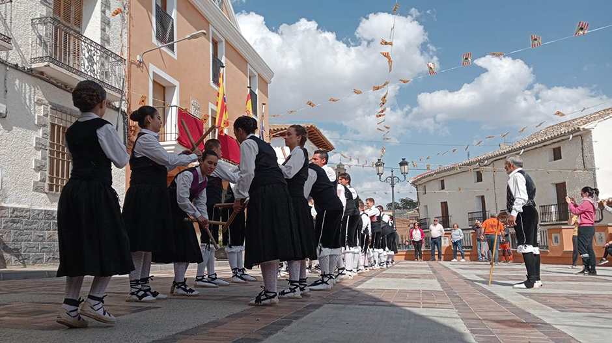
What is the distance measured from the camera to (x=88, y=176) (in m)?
3.53

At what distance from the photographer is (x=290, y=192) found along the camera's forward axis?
5223 millimetres

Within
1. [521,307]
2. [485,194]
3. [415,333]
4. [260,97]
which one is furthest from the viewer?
[485,194]

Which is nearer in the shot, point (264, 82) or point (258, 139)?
point (258, 139)

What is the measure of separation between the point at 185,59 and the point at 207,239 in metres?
12.1

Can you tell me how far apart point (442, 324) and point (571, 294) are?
3.27 m

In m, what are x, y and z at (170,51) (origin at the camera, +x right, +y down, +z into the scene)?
(-4.34, -3.85, 16.50)

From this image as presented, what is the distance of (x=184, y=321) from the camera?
3592 millimetres

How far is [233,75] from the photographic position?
21734mm

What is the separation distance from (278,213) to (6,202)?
791 cm

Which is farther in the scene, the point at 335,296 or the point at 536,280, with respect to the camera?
the point at 536,280

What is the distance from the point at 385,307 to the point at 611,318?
1785 millimetres

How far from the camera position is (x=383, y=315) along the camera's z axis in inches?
156

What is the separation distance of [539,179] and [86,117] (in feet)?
115

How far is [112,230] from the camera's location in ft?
11.5

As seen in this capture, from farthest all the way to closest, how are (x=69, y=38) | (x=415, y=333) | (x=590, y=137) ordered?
(x=590, y=137) > (x=69, y=38) > (x=415, y=333)

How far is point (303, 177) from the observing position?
17.5ft

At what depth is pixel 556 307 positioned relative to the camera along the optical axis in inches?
187

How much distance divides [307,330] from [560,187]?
33913 millimetres

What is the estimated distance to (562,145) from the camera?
31.9 meters

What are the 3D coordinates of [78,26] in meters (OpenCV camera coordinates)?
(-5.77, -3.68, 13.02)

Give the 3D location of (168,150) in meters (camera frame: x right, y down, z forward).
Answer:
(-4.06, -0.63, 15.16)

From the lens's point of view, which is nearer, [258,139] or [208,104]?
[258,139]
